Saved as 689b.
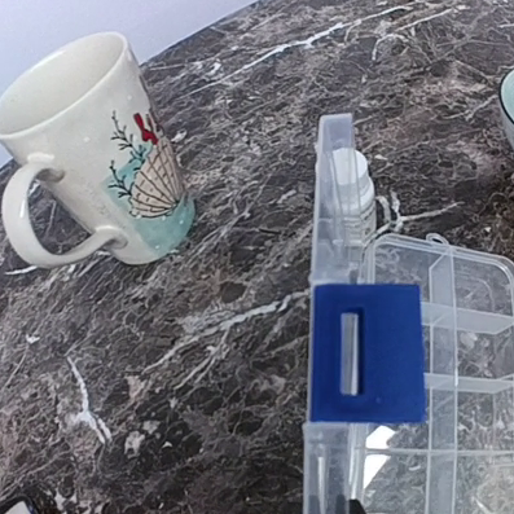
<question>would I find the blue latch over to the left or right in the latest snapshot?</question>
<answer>Right</answer>
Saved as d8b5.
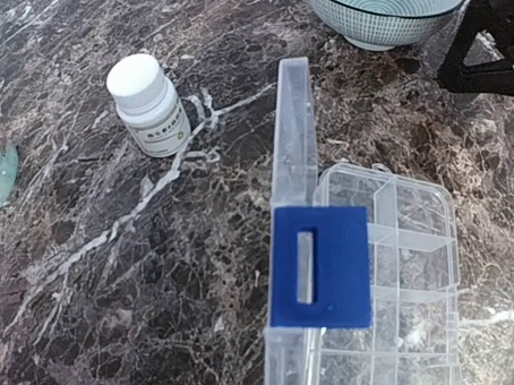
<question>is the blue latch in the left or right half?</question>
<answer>Right</answer>
